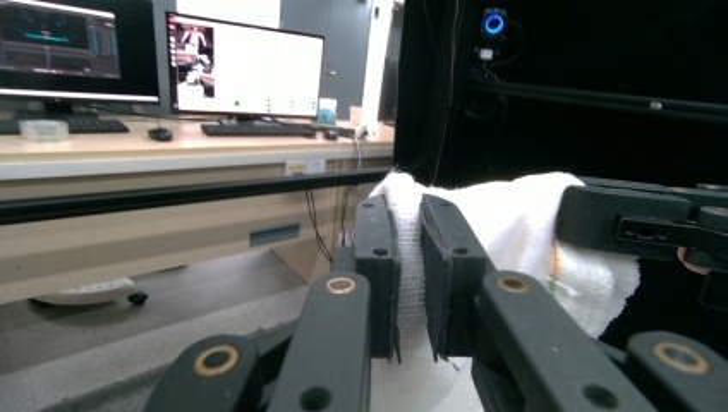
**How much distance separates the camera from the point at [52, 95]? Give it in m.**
1.220m

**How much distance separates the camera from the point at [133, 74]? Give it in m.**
1.328m

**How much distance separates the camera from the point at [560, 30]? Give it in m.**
1.100m

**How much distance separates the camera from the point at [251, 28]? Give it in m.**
1.441m

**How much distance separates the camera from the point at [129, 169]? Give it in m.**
1.039m

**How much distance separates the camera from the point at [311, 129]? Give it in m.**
1.616m

